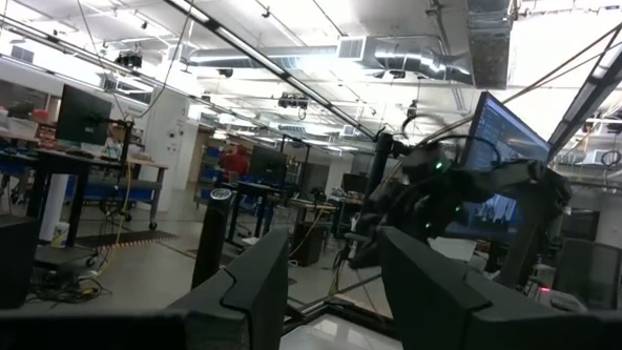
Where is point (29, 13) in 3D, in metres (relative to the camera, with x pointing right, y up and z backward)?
(-3.845, 2.212, -4.577)

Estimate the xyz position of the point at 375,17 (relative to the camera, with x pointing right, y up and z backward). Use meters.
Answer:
(0.702, 1.716, -3.740)

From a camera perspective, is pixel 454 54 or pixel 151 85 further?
pixel 151 85

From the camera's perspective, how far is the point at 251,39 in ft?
15.289

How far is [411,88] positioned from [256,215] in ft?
10.238

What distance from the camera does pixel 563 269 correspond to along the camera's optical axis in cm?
343.8

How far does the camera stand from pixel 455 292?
0.211 feet

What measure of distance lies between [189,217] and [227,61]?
8.834 ft

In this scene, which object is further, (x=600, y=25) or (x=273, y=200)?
(x=273, y=200)

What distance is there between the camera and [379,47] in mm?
3949

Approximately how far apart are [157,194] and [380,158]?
14.894 feet

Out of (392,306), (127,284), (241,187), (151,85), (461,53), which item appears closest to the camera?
(392,306)

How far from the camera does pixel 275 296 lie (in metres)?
0.079

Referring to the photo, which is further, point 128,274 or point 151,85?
point 151,85

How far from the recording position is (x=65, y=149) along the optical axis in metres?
2.913

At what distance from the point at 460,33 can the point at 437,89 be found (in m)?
1.383

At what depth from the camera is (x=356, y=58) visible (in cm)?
402.6

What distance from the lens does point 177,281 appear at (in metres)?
3.176

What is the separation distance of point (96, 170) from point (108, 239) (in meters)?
1.037

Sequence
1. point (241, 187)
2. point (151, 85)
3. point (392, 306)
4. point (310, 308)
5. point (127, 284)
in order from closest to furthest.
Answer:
point (392, 306) < point (310, 308) < point (127, 284) < point (241, 187) < point (151, 85)

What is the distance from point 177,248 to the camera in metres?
4.221

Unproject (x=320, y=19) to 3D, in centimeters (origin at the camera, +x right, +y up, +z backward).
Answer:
(11.4, 181.5, -400.0)

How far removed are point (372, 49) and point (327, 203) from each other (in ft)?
7.495
